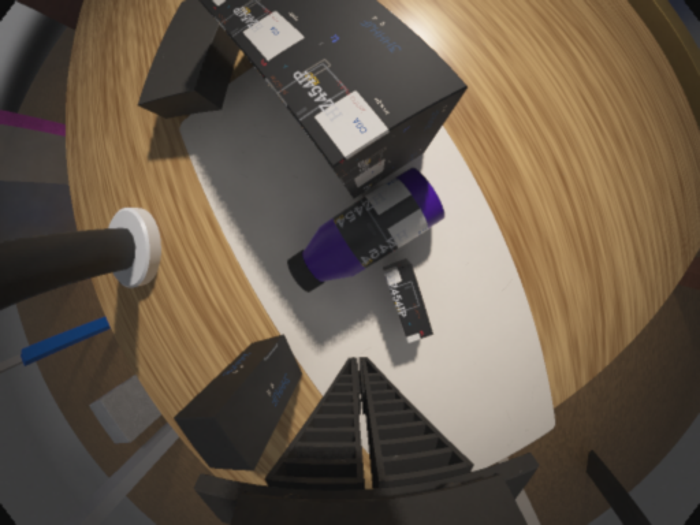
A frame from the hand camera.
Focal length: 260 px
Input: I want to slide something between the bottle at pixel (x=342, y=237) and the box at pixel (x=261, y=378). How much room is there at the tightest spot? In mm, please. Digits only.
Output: 55
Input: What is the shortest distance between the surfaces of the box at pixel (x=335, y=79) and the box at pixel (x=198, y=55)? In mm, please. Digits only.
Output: 6
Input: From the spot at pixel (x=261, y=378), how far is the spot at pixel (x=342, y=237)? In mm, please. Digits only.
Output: 113
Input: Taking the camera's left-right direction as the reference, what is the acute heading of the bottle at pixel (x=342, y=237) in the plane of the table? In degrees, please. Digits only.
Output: 33
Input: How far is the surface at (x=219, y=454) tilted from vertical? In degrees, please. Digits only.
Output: 90
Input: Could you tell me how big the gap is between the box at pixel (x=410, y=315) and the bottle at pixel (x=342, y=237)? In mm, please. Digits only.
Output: 8
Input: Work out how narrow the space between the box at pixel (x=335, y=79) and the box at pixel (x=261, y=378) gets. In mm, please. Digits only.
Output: 133
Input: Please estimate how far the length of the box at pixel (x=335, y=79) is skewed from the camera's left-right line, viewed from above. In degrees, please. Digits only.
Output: 56
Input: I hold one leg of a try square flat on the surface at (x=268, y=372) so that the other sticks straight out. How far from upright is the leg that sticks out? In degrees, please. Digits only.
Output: 90
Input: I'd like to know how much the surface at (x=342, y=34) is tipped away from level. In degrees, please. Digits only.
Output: 0
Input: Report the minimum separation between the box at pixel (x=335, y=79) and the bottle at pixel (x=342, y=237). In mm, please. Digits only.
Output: 6
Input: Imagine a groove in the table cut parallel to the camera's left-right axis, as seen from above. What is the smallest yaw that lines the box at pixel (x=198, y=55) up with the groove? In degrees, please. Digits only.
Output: 83
